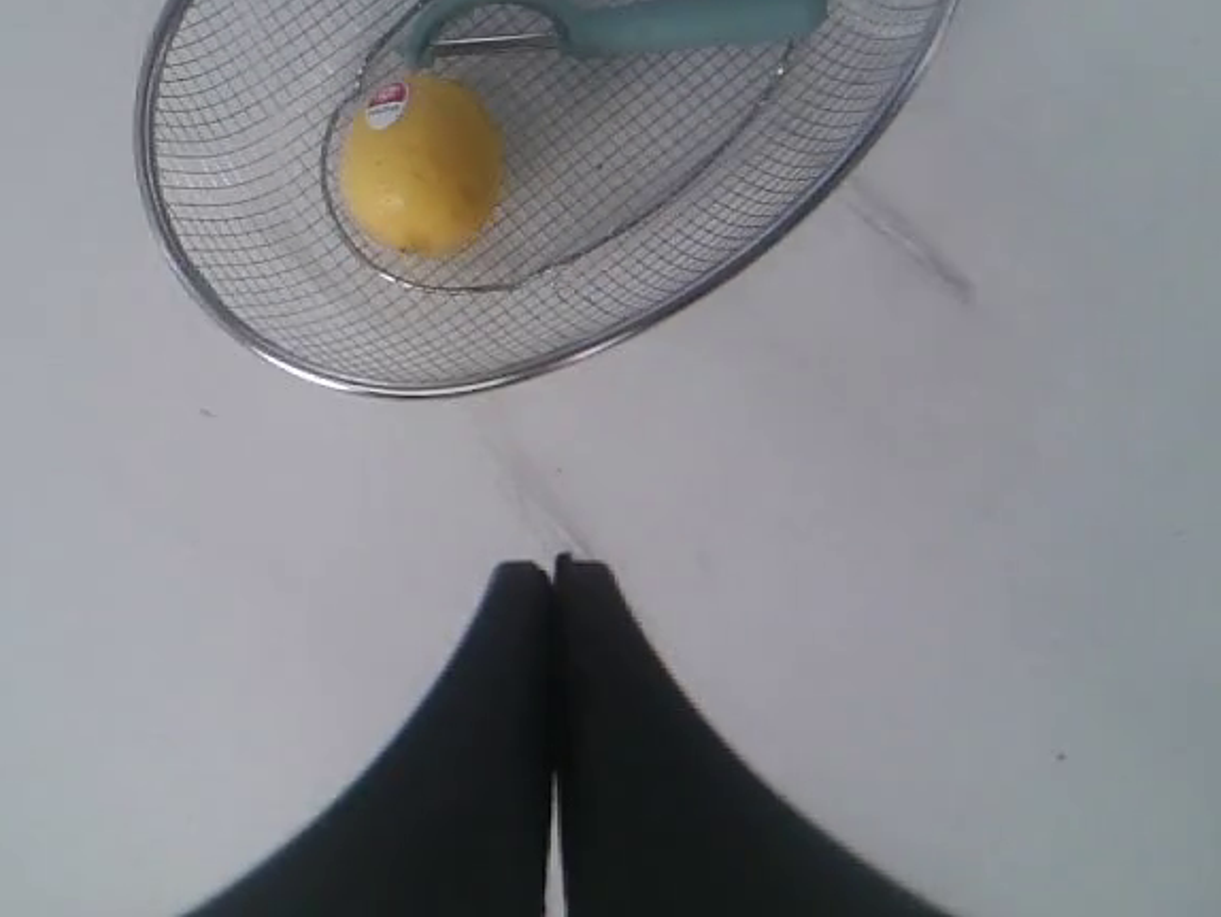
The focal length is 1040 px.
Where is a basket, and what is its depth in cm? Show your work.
Position in the image: (245, 332)
Endpoints: (135, 146), (868, 146)
Size in the image = 868 - 135 = 733 px
Real size ≈ 25.5 cm
Depth = focal length · real size / size in the image = 1040 · 25.5 / 733 = 36.2 cm
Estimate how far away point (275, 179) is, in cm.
42.2
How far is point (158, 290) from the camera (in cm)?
42.4
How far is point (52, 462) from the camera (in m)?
0.412
